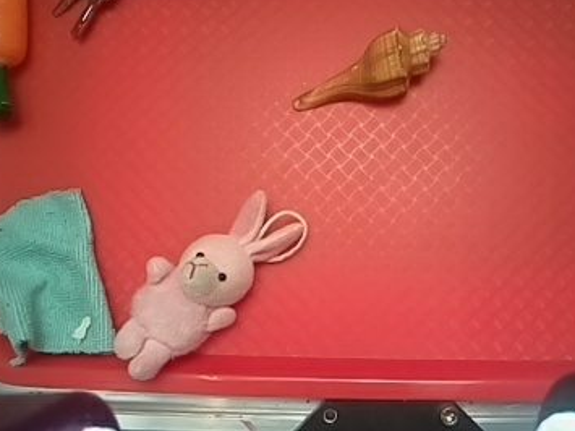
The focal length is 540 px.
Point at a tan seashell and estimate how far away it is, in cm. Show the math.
Location: (373, 70)
Opposite edges: (359, 58), (390, 100)
Apparent size = sqrt((390 - 359)**2 + (100 - 58)**2) = 52 px
Physical size ~ 2.8 cm
Depth = focal length * physical size / apparent size = 540 * 2.8 / 52 = 29.1 cm
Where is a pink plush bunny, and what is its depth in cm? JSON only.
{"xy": [200, 285], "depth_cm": 25.9}
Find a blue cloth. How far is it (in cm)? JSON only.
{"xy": [41, 269], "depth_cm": 29.2}
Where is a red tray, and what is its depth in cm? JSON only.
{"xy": [499, 209], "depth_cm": 29.1}
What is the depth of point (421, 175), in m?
0.295
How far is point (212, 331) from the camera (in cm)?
28.9
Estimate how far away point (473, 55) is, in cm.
30.1
